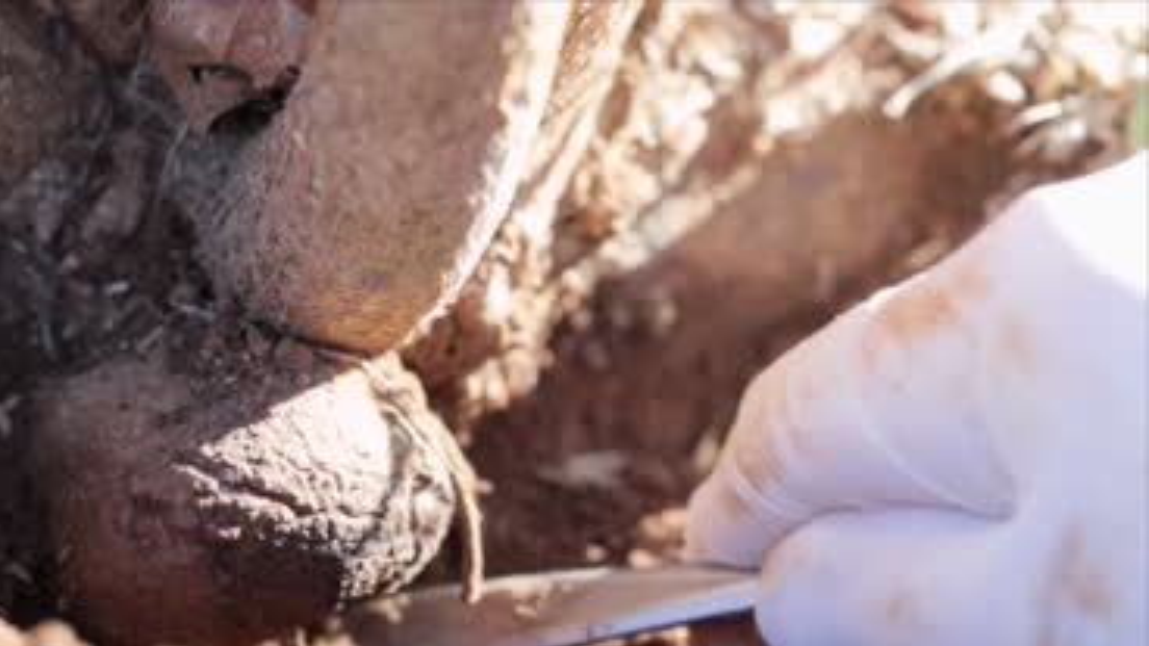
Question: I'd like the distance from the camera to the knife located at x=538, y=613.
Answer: 540 mm

